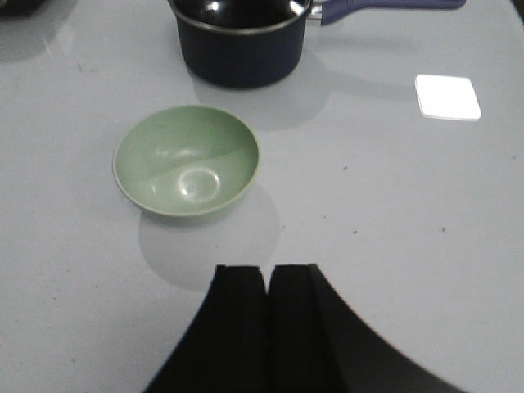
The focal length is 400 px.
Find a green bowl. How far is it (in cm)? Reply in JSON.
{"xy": [186, 161], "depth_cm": 44.5}
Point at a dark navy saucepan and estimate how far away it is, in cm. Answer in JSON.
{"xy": [237, 42], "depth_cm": 44.9}
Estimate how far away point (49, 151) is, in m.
0.444
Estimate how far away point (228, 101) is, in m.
0.501
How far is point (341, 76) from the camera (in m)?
0.533
